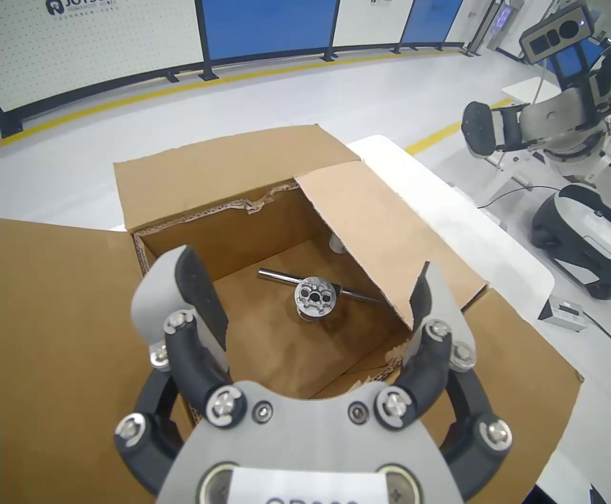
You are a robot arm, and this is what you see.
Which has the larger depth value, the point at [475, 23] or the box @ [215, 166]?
The point at [475, 23].
